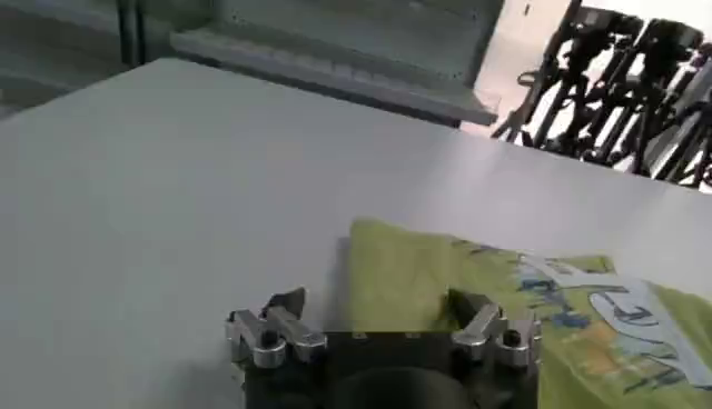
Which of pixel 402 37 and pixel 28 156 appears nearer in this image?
pixel 28 156

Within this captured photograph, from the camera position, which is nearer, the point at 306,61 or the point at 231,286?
the point at 231,286

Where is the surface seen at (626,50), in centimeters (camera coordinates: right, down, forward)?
(71.2, -41.9, 96.2)

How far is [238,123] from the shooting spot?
1.368ft

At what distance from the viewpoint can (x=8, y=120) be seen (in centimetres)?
30.9

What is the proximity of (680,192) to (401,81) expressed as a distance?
0.72 meters

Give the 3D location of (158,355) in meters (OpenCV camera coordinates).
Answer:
(-0.094, 0.069, 0.172)

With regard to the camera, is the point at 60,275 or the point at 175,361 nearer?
the point at 175,361

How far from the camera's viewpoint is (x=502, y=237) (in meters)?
0.35

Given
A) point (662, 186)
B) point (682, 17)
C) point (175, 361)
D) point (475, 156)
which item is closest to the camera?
point (175, 361)

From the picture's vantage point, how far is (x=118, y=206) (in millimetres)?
252

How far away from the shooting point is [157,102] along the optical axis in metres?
0.41

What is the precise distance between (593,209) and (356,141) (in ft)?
1.02

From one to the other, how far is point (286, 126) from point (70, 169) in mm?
226

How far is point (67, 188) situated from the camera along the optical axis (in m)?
0.26

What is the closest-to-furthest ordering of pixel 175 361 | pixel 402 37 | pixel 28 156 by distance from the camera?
pixel 175 361 < pixel 28 156 < pixel 402 37

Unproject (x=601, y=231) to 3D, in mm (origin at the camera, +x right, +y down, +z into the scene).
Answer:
(277, 26, 414)

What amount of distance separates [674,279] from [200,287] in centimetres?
43.1

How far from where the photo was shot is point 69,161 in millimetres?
282

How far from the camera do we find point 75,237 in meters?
0.22

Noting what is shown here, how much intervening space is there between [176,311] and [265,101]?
36.9cm

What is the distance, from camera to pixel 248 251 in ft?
0.81

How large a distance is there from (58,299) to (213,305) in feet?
0.24
